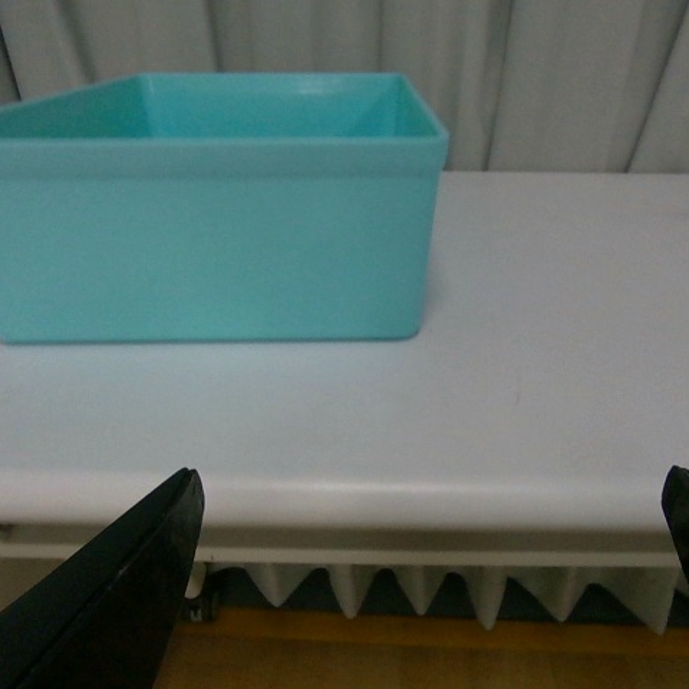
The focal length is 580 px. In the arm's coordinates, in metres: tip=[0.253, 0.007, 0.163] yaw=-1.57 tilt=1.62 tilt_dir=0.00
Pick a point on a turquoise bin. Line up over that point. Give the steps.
Turquoise bin: pixel (203, 228)
Spot straight below the gripper: below the picture
Offset right in the picture ≈ -0.094 m
Offset up in the picture ≈ 0.206 m
Picture right, in the arm's axes = (cos(yaw), sin(yaw)) = (cos(-1.57), sin(-1.57)) = (0.001, -1.000)
Picture up, in the arm's axes = (-sin(yaw), cos(yaw)) = (1.000, 0.001)
Move = offset right × picture right + offset up × picture up = -0.094 × (0.001, -1.000) + 0.206 × (1.000, 0.001) = (0.206, 0.094) m
Goal = tip + move = (0.253, 0.007) + (0.206, 0.094) = (0.459, 0.101) m
Distance to move = √(0.206² + 0.094²) = 0.226 m
Lined up to begin with (within 0.02 m)? 0.226 ≥ 0.02, so no
